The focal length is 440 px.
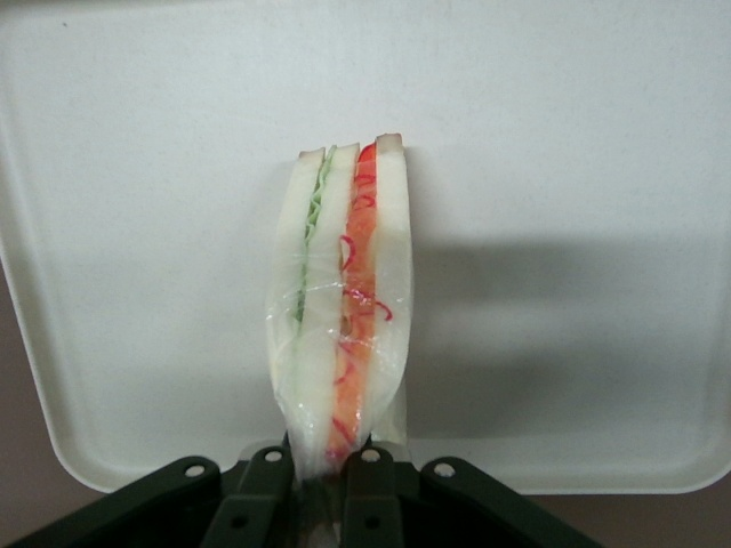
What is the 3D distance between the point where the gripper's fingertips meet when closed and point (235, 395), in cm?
10.7

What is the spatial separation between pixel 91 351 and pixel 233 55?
0.178 meters

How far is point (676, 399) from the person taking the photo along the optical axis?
0.232 metres

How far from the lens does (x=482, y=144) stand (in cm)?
20.6

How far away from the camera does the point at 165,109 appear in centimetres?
21.2

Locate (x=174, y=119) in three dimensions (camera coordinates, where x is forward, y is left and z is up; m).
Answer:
(0.213, 0.094, 0.078)

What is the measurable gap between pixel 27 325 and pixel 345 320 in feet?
0.687

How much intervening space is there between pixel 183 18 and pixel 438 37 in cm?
11.6

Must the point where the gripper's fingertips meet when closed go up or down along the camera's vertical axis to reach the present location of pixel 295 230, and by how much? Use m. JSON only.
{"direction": "up", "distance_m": 0.071}

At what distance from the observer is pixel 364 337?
13.9 cm

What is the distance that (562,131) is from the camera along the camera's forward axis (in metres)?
0.203

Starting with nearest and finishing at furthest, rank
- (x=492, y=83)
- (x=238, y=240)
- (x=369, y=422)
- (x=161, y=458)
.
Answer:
(x=369, y=422) < (x=492, y=83) < (x=238, y=240) < (x=161, y=458)

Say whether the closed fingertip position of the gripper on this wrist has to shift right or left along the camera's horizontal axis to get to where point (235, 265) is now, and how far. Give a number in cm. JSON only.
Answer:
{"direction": "left", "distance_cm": 5.7}

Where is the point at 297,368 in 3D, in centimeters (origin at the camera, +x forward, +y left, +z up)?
(13.5, 2.2, -2.7)

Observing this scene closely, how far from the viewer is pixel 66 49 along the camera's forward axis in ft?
0.684

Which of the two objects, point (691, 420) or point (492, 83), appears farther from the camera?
point (691, 420)

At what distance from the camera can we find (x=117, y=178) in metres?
0.223

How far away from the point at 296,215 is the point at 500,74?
11.5cm

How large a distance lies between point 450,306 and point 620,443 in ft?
0.404

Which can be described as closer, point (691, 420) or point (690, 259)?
point (690, 259)

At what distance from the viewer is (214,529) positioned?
0.277 ft

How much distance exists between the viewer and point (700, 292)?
21.7cm

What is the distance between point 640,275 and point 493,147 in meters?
0.096

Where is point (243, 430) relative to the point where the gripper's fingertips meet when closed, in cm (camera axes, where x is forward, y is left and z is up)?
(9.1, 6.0, -3.5)

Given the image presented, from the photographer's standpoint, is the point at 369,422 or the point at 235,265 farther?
the point at 235,265

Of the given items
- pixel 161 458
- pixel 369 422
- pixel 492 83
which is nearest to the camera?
pixel 369 422

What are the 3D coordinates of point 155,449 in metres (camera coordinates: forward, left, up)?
(0.262, 0.127, -0.101)
